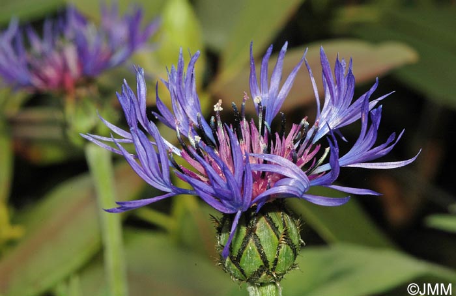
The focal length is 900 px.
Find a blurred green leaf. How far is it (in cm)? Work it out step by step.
Location: (303, 88)
Opposite edges: (213, 92), (414, 51)
Apparent size = sqrt((414 - 213)**2 + (92 - 51)**2) = 205 px
Actual size ~ 4.7 cm
Depth = focal length * actual size / apparent size = 900 * 4.7 / 205 = 20.6 cm
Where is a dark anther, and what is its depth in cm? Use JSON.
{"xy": [237, 122], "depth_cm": 14.4}
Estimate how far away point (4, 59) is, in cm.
19.5
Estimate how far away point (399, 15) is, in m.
0.262
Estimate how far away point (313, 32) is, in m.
0.262
